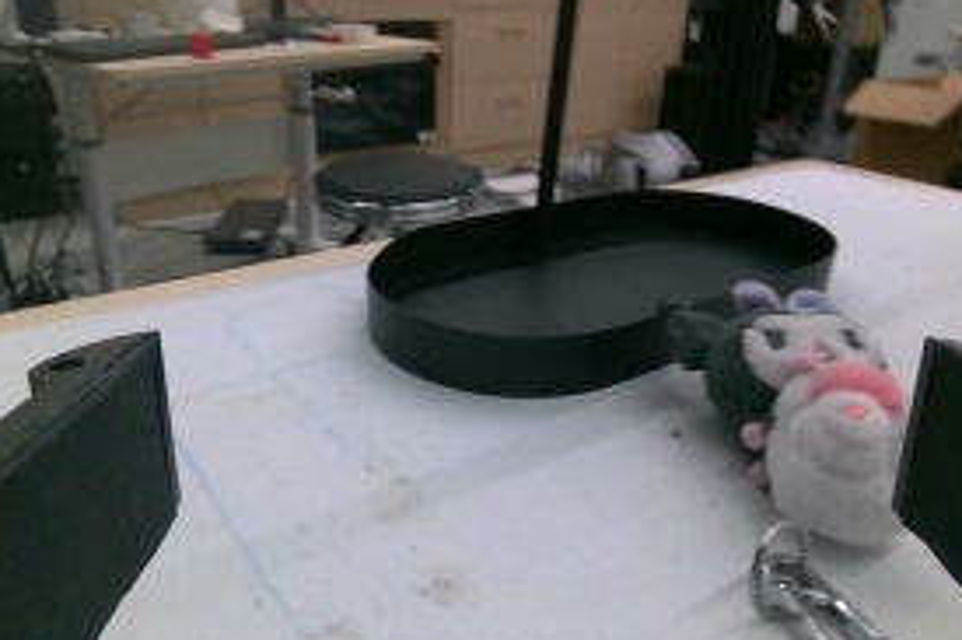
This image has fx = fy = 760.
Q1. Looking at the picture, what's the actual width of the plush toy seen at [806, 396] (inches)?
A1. The plush toy seen at [806, 396]: about 2.3 inches.

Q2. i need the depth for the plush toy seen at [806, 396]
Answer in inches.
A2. It's roughly 9.7 inches from the lens.

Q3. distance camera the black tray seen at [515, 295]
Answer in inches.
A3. The camera is 16.8 inches from the black tray seen at [515, 295].

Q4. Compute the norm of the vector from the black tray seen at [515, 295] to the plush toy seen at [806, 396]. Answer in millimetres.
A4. Roughly 201 millimetres.

